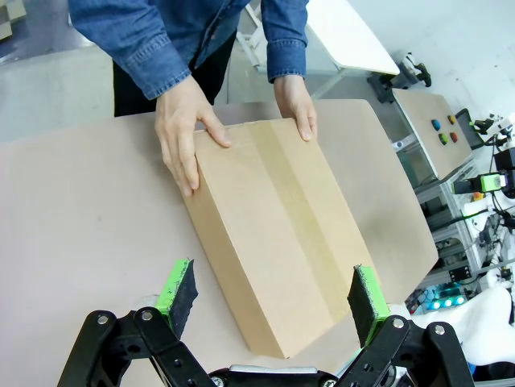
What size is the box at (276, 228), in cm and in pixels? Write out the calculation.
True span ≈ 34.6 cm
Edges: (232, 126), (322, 333)
Apparent span = √((322 − 232)² + (333 − 126)²) = 226 px
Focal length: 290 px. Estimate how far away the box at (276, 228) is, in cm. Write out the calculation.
Distance from the camera = focal length × true span ÷ apparent span = 290 × 34.6 ÷ 226 = 44.4 cm
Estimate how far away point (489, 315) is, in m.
0.512
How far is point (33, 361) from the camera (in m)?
0.273
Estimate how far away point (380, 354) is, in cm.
7.8
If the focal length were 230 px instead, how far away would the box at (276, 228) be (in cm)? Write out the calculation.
Distance from the camera = focal length × true span ÷ apparent span = 230 × 34.6 ÷ 226 = 35.2 cm
